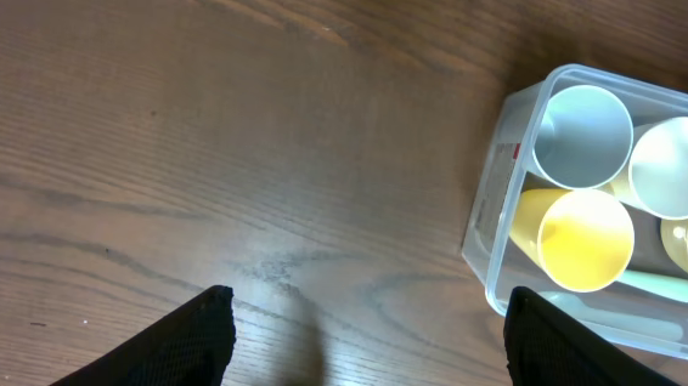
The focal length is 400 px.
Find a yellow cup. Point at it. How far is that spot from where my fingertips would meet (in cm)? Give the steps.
Where the fingertips would meet: at (359, 307), depth ~ 9.5 cm
Yellow cup: at (573, 227), depth ~ 32.1 cm
Forward = object depth - fingertip depth = 32.1 - 9.5 = 22.6 cm
Right of the fingertips ~ 17.2 cm
Down from the fingertips ~ 1.5 cm
Total distance = sqrt(forward**2 + right**2 + down**2) = sqrt(22.6**2 + 17.2**2 + 1.5**2) = 28.4 cm
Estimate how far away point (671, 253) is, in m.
0.37
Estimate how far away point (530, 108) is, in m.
0.29
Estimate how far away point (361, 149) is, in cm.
36.1
